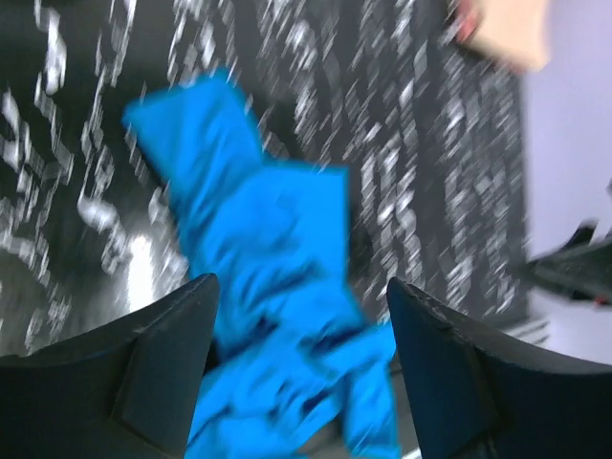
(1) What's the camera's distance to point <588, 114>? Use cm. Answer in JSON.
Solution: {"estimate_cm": 72.8}
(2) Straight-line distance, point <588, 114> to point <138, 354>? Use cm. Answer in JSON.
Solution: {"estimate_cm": 91.6}
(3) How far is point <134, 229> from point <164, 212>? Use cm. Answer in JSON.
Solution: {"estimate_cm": 3.0}
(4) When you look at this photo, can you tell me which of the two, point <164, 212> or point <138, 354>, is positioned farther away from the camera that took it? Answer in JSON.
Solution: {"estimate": "point <164, 212>"}
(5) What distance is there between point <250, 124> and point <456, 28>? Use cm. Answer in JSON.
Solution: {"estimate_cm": 45.3}
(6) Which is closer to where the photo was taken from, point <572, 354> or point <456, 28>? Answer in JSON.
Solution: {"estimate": "point <456, 28>"}
